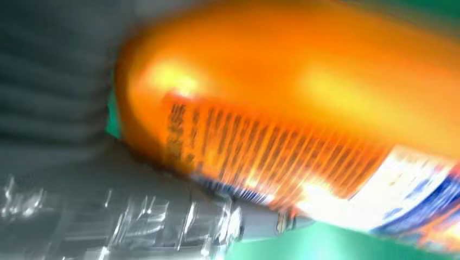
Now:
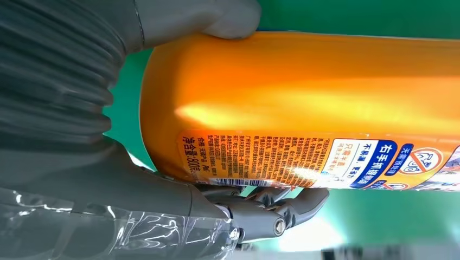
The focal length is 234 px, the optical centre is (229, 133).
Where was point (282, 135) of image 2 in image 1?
moved
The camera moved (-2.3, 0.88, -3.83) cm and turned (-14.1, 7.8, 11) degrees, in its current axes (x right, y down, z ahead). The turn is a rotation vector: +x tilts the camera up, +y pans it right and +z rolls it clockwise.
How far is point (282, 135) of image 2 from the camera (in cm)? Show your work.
Same point in image 1: it moved, so can't triangulate
Depth ≈ 8.9 cm
